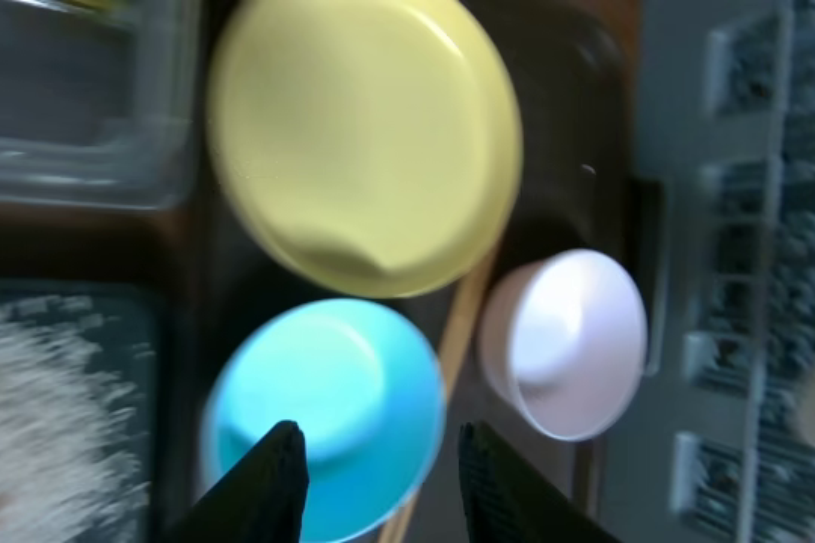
Q1. In end-effector terms, how much left/right and up/down until the tool tip points at the round yellow plate near 365,130 (inches)? Reply in plain English.
A1. In its own frame, the gripper should go toward the round yellow plate near 365,130 by 0.3 in to the left and 0.8 in up.

Q2. sideways move needed to align with the light blue bowl near 332,370 (inches)? Reply in plain English.
A2. Lining my fingers up with the light blue bowl near 332,370 takes a sideways move of 1.0 in to the left.

Q3. how far is the round yellow plate near 365,130 in front of gripper along the direction its pointing
Give it in inches. Reply in plain English.
A3. The axial distance from the jaws to the round yellow plate near 365,130 is 8.7 in.

Q4. Report the depth value at the light blue bowl near 332,370. Give it in inches. Reply in plain English.
A4. The light blue bowl near 332,370 sits 11.0 in from the camera.

